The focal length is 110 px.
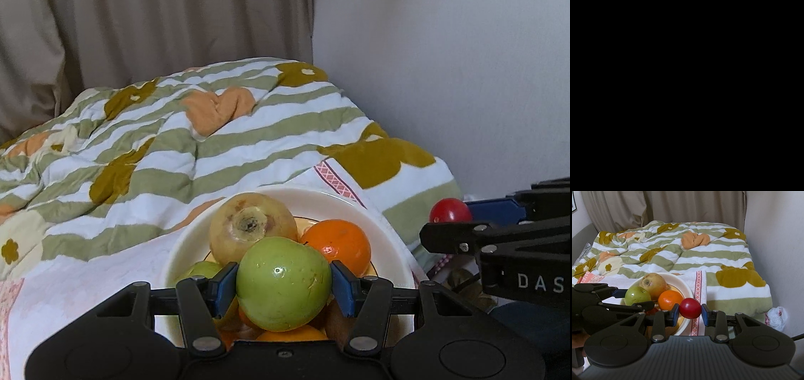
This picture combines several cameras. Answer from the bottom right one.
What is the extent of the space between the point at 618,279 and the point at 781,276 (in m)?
0.853

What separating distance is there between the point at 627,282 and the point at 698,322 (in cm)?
28.0

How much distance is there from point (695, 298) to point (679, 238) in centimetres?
59.6

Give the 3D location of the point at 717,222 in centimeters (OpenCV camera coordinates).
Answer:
(33.7, -69.4, 115.0)

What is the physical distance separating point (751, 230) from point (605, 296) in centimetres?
113.2

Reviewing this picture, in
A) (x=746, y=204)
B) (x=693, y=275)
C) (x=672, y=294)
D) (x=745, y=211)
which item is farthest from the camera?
(x=745, y=211)

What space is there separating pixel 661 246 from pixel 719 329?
2.647 feet

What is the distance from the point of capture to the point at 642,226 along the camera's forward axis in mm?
1178

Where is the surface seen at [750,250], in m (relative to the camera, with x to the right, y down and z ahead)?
(0.600, -0.290, 0.914)

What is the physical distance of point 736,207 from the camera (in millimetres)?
933

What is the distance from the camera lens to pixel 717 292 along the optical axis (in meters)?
0.417

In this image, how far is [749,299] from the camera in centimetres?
35.8

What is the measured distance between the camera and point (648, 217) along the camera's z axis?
1.132 meters

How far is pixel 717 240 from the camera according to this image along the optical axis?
75.9 centimetres

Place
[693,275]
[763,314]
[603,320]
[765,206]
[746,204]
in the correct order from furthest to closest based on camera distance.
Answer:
[746,204]
[765,206]
[763,314]
[693,275]
[603,320]

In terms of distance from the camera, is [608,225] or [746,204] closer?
[746,204]

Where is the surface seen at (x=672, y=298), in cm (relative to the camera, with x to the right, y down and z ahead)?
(-3.5, 3.9, 22.5)

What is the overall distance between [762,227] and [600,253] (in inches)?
58.33

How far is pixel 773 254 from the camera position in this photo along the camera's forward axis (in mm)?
539

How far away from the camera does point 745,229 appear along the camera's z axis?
980 mm

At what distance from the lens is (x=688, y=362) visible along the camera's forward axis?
0.128 ft

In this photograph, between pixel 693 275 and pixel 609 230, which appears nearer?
pixel 693 275

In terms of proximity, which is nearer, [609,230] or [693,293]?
[693,293]
